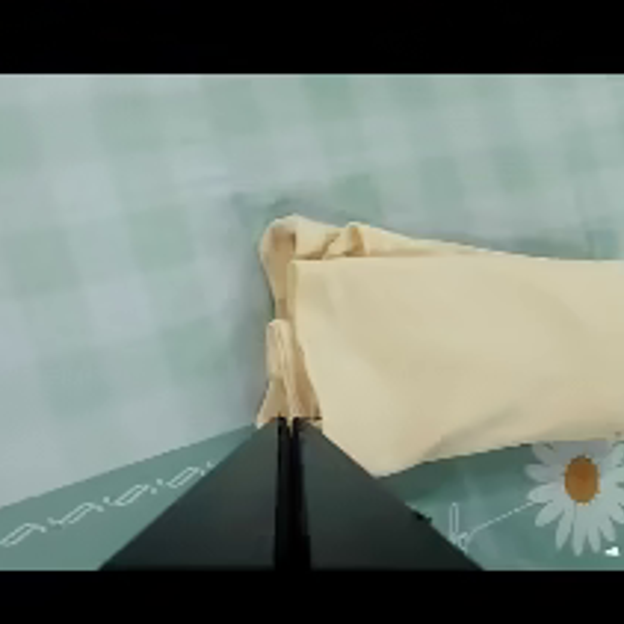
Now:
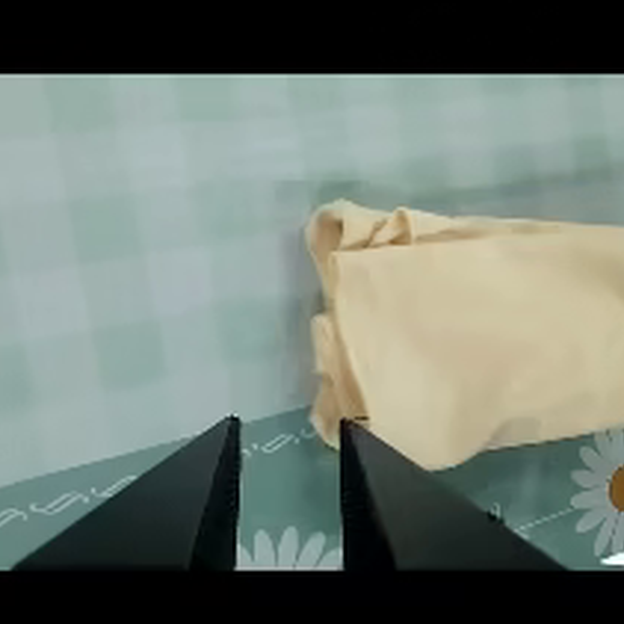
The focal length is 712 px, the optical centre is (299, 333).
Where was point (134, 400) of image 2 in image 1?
[86, 427]
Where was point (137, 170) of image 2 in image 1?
[75, 200]
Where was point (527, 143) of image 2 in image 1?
[459, 152]
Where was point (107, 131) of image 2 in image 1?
[43, 164]
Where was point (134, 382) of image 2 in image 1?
[85, 409]
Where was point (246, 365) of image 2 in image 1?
[197, 384]
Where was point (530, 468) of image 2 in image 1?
[486, 467]
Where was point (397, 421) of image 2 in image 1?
[349, 428]
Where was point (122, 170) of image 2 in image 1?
[60, 201]
